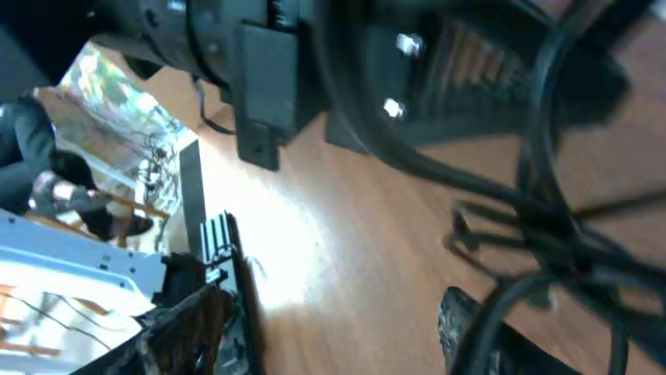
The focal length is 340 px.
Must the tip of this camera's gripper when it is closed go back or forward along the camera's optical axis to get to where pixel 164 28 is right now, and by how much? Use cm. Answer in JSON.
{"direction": "forward", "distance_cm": 2.4}

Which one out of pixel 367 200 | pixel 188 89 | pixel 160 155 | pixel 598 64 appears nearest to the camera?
pixel 598 64

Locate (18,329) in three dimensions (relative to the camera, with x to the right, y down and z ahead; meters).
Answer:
(-1.805, 0.830, 1.940)

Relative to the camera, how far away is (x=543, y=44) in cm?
9.4

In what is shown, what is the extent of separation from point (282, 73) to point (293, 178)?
0.560m

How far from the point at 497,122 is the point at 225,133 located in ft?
2.611

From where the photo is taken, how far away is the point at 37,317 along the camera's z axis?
1958 mm

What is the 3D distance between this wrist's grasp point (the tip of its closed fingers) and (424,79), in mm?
77

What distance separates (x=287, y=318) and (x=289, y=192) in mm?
225

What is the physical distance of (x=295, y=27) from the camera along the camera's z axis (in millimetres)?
78

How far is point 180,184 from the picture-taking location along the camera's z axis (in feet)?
7.541

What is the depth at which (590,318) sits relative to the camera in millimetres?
344

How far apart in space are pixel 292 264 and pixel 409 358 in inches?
8.85

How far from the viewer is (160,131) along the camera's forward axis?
2.596m

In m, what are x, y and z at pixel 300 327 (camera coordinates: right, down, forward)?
(-0.043, 0.202, 0.481)

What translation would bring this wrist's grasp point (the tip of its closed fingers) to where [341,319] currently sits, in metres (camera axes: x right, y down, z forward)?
(0.016, 0.147, 0.365)

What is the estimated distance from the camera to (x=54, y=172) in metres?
1.319

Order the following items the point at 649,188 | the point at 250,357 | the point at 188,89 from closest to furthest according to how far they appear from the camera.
the point at 649,188
the point at 250,357
the point at 188,89

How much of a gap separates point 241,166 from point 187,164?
185.9cm

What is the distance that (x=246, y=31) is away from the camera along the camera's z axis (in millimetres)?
82

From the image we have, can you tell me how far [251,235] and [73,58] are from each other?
19.39 inches

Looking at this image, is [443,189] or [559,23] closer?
[559,23]

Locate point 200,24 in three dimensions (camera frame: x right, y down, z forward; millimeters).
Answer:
(-44, -54, 112)

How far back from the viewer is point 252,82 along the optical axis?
91 mm

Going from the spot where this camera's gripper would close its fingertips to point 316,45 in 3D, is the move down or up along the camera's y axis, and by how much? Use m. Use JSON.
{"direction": "up", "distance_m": 0.068}

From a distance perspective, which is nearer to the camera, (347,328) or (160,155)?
(347,328)
